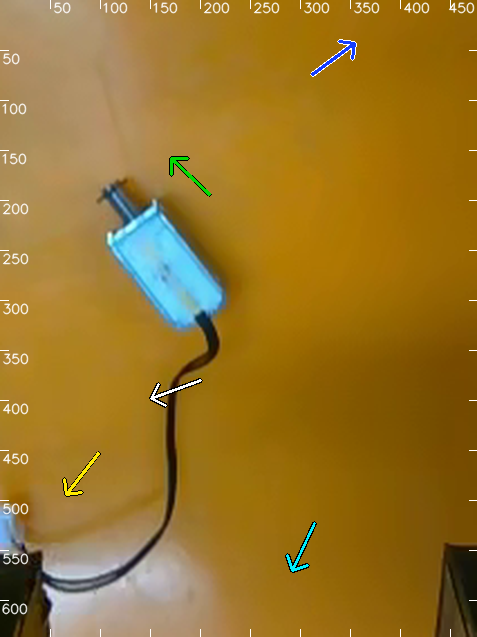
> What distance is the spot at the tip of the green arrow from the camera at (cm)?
15.8 centimetres
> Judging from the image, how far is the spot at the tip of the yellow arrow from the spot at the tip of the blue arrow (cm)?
10.3 centimetres
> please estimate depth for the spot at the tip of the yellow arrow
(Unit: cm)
18.0 centimetres
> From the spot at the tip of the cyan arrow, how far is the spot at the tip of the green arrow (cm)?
8.7 centimetres
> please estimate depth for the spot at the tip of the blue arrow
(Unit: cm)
15.1 centimetres
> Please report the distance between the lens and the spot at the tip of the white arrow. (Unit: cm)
17.4 centimetres
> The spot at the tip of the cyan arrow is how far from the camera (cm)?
18.7 centimetres
